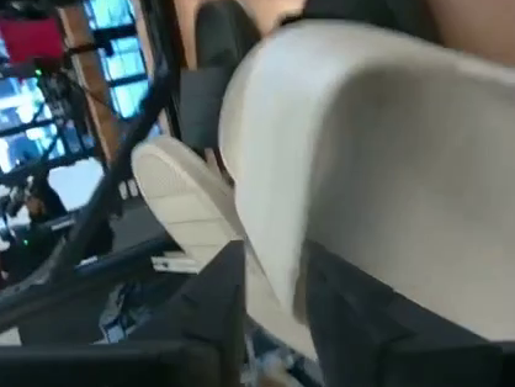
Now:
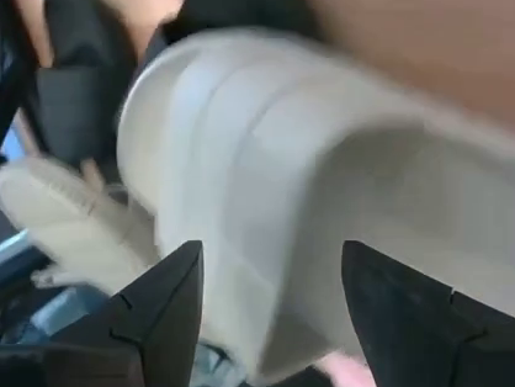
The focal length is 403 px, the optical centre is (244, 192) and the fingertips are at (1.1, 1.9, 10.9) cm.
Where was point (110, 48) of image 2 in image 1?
[241, 50]
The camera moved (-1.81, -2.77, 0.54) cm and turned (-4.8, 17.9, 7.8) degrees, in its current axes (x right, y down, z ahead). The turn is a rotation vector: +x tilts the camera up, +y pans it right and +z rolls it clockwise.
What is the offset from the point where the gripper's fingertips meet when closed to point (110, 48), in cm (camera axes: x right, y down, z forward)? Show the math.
Match in image 1: (241, 50)
Lens distortion: small
Without the rotation = (241, 50) rotated by (4.8, -17.9, -7.8) degrees = (84, 11)
Shift in y = 11 - 48 = -37 px
Pixels from centre = 11 - 192 = -181 px
Depth = (focal length * move down - pixels from centre * move ahead) / shift = (403 * (-2.77) - (-181) * 0.54) / (-37) = (-1116.31 - (-97.74)) / (-37) = -1018.57 / (-37) = 27.5 cm
Right of the camera = (x - centre x) * depth / focal length = (110 - 244) * 27.5 / 403 = -9.1 cm
Down from the camera = (y - centre y) * depth / focal length = (48 - 192) * 27.5 / 403 = -9.8 cm
Offset = (right, down, depth) - fingertips = (-9.1, -9.8, 27.5) - (1.1, 1.9, 10.9) = (-10.2, -11.7, 16.6) cm
Would closing now pinch that exact spot? no
